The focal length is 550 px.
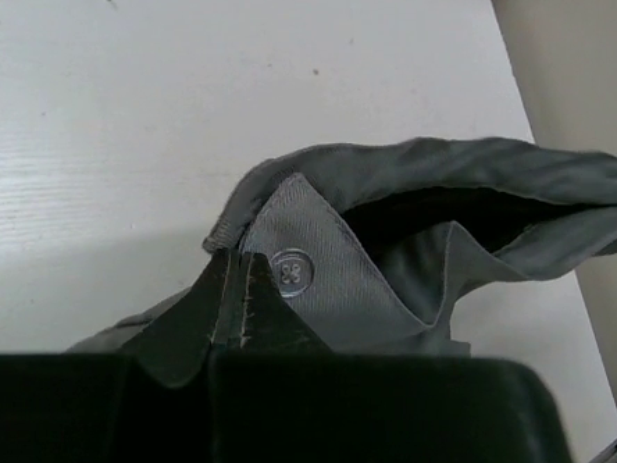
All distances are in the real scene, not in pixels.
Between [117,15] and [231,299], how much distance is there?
369mm

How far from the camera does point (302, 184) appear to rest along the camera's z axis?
162 mm

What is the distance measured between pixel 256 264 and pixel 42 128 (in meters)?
0.28

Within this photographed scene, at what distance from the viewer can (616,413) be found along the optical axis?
0.76 m

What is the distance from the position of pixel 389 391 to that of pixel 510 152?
0.721 feet

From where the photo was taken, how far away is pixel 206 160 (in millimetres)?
428

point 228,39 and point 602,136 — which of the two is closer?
point 228,39

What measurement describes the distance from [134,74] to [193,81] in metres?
0.05

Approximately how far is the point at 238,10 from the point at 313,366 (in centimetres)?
49.6

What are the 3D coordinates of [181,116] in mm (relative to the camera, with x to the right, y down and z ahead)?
(-101, -91, 422)

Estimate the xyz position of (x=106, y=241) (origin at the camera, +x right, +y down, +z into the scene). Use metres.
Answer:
(-0.138, 0.007, 0.364)

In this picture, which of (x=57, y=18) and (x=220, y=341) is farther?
(x=57, y=18)

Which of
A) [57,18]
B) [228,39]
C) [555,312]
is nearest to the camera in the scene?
[57,18]

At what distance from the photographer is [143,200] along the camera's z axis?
387 millimetres

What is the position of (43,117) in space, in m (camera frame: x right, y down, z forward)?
(-0.179, -0.077, 0.351)

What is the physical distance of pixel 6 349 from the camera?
0.31m

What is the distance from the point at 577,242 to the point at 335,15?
0.40 metres

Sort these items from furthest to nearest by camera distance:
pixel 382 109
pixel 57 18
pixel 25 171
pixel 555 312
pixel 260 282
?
pixel 555 312
pixel 382 109
pixel 57 18
pixel 25 171
pixel 260 282

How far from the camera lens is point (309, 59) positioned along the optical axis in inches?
20.71

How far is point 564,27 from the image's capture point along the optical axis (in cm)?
74.2

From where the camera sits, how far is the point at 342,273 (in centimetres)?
17.4

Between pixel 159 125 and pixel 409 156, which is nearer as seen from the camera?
pixel 409 156

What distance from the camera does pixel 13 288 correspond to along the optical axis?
32.0 cm
